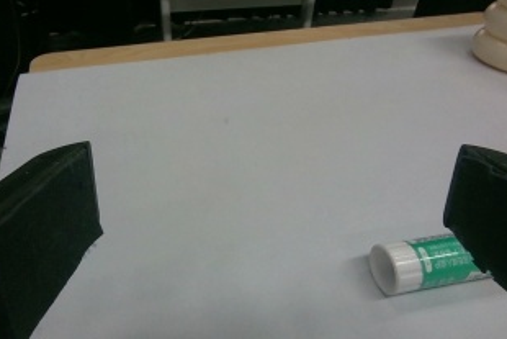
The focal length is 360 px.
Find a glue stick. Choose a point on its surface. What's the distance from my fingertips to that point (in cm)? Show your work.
Where the fingertips would meet: pixel (267, 166), depth ≈ 11.4 cm
Glue stick: pixel (416, 264), depth ≈ 17.8 cm
Ahead = object depth − fingertip depth = 17.8 − 11.4 = 6.4 cm
Right of the fingertips ≈ 8.1 cm
Down from the fingertips ≈ 5.4 cm
Straight-line distance = √(ahead² + right² + down²) = √(6.4² + 8.1² + 5.4²) = 11.7 cm
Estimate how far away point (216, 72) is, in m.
0.384
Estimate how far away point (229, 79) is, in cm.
37.4
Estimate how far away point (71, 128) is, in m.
0.294
